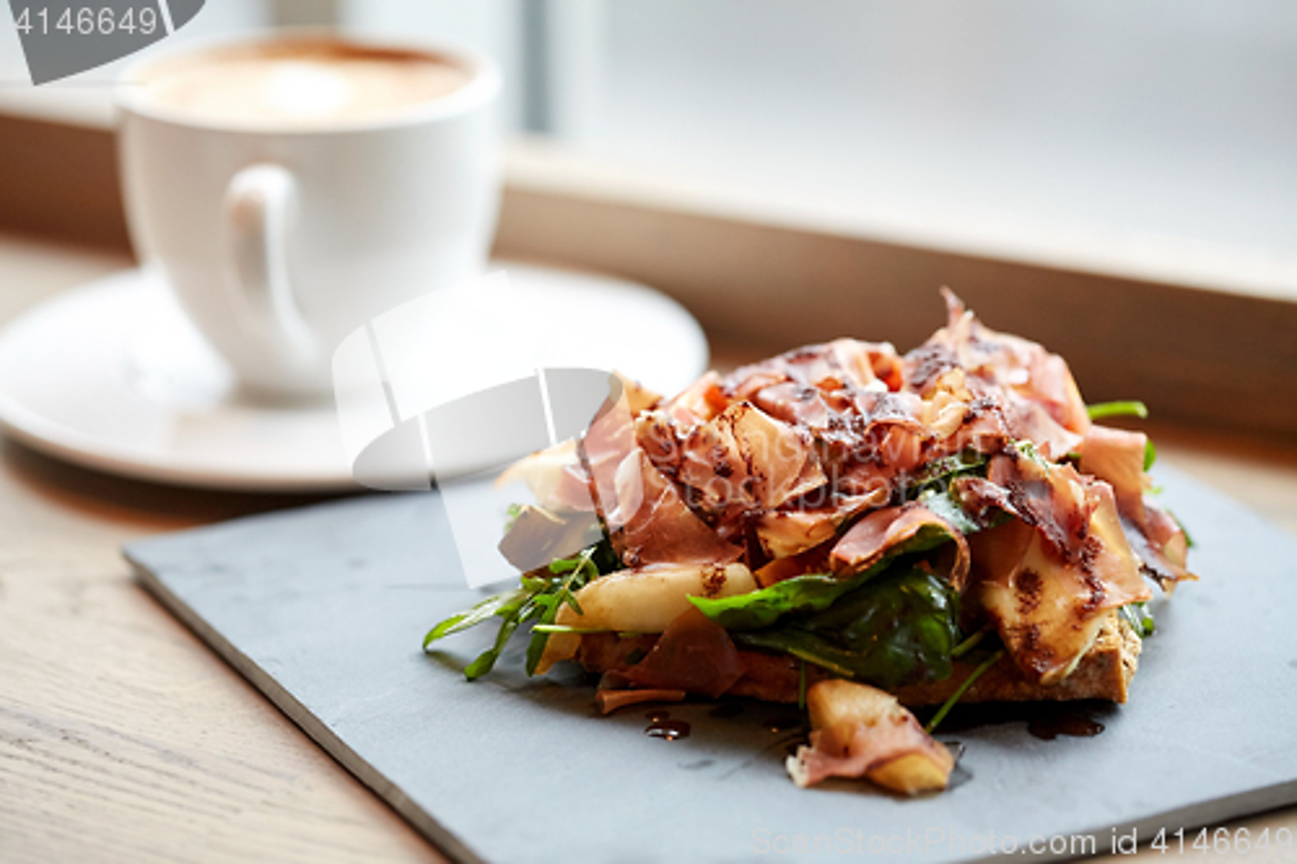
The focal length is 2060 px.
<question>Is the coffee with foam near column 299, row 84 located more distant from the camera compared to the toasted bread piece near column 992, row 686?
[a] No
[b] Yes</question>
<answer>b</answer>
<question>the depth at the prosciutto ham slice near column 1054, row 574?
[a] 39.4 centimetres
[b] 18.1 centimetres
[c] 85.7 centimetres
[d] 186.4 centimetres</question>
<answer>a</answer>
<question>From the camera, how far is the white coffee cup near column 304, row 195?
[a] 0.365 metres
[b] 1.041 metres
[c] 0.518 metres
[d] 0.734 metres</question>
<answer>c</answer>
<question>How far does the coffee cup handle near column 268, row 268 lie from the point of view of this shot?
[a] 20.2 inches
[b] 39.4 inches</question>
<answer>a</answer>
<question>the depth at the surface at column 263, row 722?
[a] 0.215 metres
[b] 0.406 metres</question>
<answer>b</answer>
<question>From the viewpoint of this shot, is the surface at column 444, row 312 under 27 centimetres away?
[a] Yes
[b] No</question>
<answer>b</answer>
